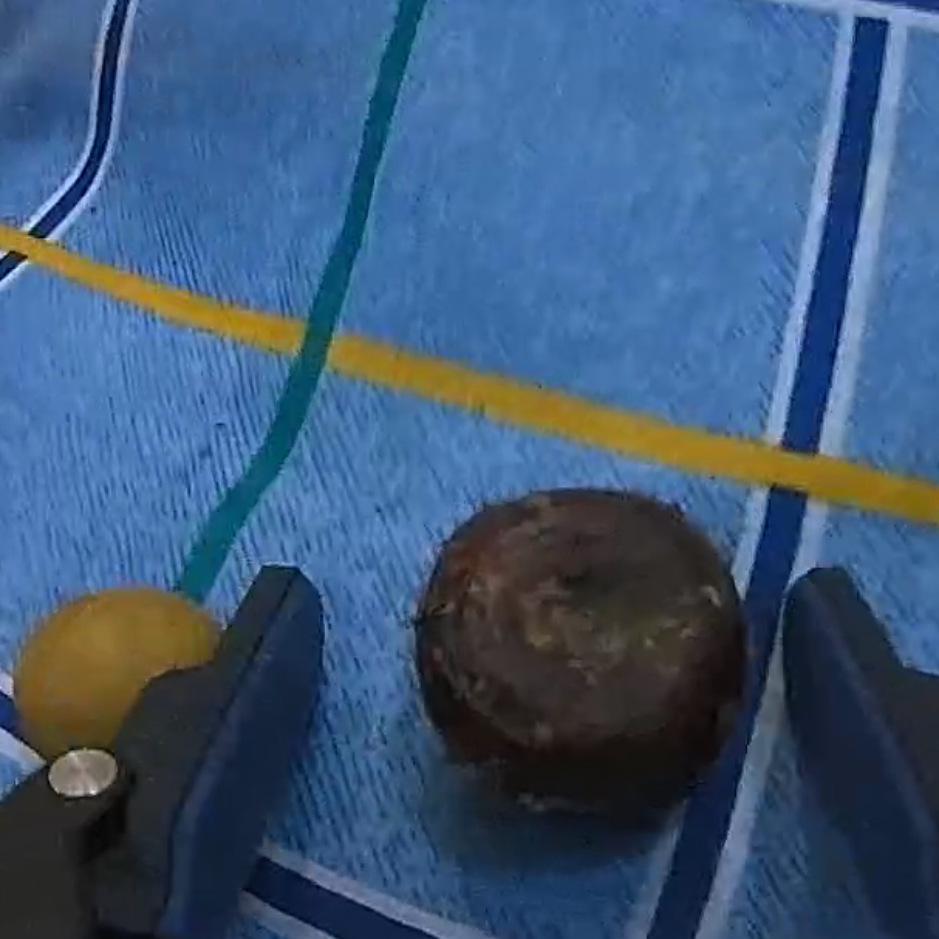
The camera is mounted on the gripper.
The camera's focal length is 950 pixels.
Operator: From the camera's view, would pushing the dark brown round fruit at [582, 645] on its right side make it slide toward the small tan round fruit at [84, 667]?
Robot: yes
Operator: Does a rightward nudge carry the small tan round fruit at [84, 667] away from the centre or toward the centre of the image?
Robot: toward the centre
